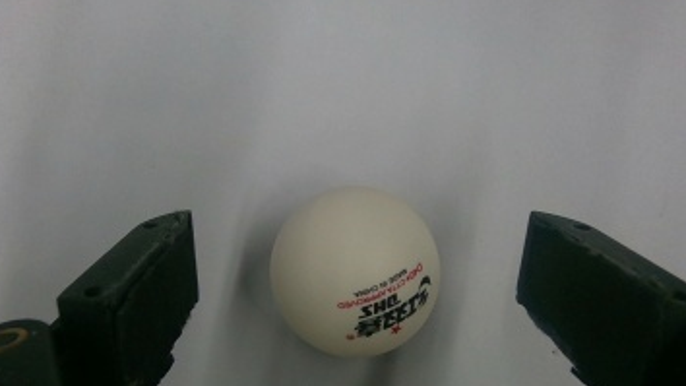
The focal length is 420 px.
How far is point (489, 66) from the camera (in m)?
0.13
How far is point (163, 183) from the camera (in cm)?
12.9
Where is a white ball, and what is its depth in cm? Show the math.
Pixel: (355, 270)
Edge pixels: (270, 272), (440, 272)
Size in pixels = 440 - 270 = 170 px
Actual size ≈ 3.8 cm
Depth = focal length * actual size / size in pixels = 420 * 3.8 / 170 = 9.4 cm
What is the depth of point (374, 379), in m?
0.12
